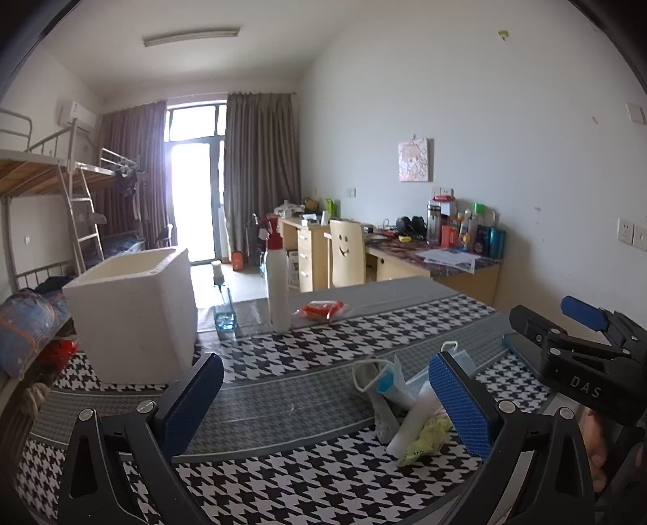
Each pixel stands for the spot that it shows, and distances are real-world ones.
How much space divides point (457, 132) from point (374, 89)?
101.2cm

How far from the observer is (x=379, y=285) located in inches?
25.47

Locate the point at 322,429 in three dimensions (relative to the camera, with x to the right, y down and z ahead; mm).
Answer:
(-3, 158, 232)

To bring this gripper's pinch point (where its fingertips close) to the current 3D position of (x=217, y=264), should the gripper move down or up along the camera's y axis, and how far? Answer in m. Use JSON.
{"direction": "up", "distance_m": 0.065}

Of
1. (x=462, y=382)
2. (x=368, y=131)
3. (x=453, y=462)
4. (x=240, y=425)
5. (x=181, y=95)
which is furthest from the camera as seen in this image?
(x=181, y=95)

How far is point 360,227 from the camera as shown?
1.123m

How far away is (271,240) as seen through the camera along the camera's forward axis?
39.4cm

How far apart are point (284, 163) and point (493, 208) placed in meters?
3.221

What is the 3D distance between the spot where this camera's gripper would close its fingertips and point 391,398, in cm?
13.5

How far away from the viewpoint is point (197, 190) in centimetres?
322.5

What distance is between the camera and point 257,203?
138.24 inches

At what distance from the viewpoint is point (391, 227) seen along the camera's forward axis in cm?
163.4

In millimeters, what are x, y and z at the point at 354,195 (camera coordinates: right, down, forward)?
(276, -817, 2267)

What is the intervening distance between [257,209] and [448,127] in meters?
2.977

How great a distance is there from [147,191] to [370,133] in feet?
9.983

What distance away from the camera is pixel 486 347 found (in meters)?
0.354

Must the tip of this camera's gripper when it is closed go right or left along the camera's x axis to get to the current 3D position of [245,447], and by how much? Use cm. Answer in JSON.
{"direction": "left", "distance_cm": 8.1}

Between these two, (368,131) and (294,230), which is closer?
(368,131)

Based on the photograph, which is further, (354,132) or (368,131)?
(354,132)

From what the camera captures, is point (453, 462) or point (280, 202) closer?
point (453, 462)

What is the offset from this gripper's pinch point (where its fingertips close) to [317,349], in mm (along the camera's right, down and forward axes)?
(-13, 72, 250)

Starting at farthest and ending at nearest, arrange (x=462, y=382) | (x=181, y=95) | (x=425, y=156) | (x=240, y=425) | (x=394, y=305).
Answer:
(x=181, y=95) > (x=425, y=156) > (x=394, y=305) > (x=240, y=425) > (x=462, y=382)

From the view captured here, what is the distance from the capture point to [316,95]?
2.641 m

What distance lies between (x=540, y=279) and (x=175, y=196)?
13.594 feet

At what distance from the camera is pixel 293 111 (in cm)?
326.2

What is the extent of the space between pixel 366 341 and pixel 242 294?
232.4 cm

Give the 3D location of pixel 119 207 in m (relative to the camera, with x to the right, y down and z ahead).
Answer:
(-3.024, -1.090, 2.605)
